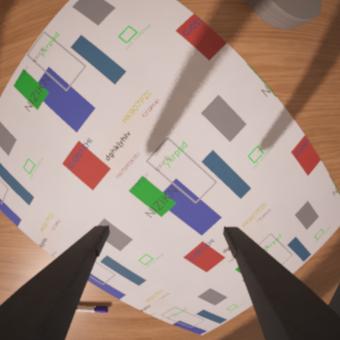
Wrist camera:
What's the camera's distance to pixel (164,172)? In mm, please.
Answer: ~135mm
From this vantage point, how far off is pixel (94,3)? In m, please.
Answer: ~0.100m
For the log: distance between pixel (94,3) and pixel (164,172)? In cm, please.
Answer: ~12.1cm
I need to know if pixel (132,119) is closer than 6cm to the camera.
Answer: nope
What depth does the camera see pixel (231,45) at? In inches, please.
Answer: ~4.4in
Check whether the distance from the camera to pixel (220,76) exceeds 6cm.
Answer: yep
